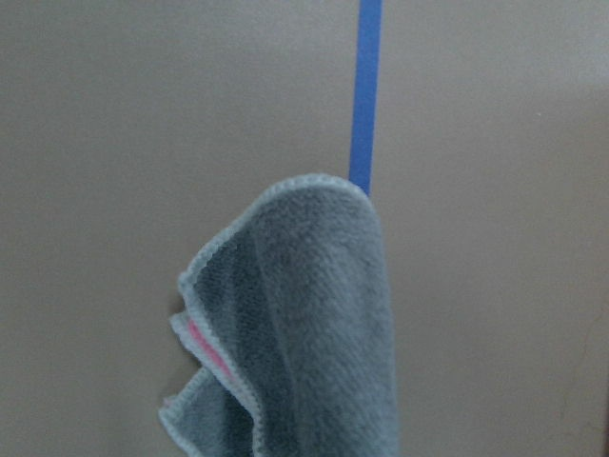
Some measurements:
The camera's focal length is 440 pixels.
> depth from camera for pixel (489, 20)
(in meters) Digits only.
0.196
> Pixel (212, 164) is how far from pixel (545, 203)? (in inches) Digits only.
6.2
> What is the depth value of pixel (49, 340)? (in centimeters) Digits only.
17.0
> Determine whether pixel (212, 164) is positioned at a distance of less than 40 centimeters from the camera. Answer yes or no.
Yes.
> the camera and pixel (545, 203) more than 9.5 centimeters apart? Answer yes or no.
Yes.
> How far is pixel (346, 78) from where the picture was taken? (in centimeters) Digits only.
18.5
